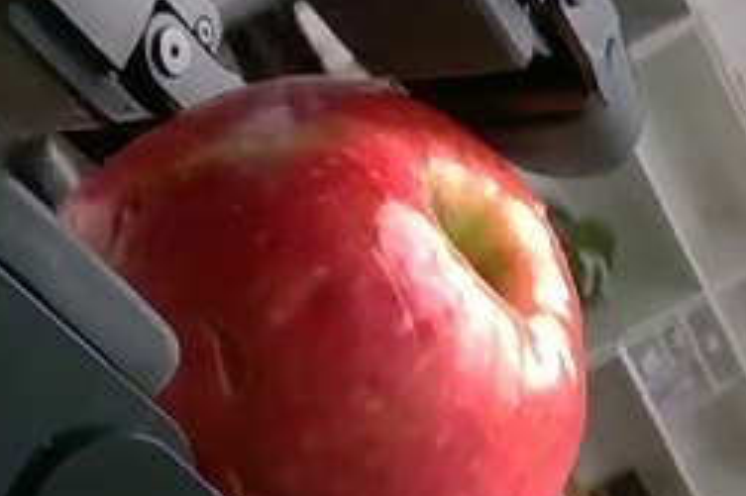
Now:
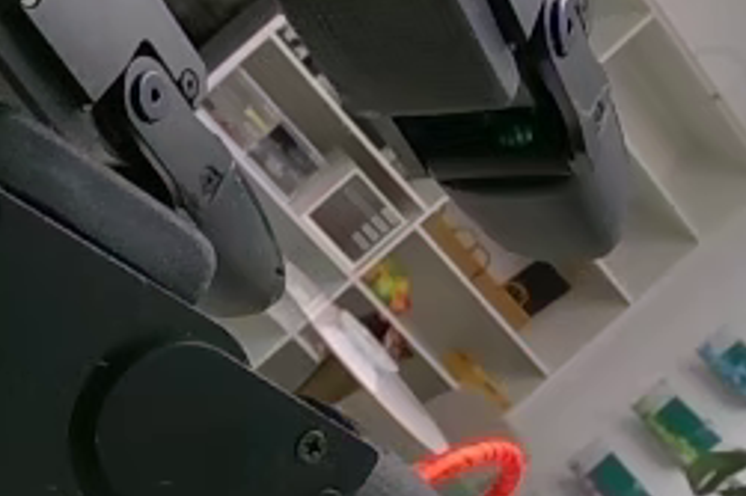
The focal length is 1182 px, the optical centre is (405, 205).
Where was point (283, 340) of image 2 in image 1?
hidden
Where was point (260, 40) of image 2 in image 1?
hidden
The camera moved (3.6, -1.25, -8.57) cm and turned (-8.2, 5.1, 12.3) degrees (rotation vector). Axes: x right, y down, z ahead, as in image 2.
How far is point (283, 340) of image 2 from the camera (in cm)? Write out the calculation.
Match in image 1: hidden, so can't triangulate
Depth: about 397.7 cm
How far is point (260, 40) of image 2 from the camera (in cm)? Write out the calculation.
Match in image 1: hidden, so can't triangulate
Depth: about 381.9 cm
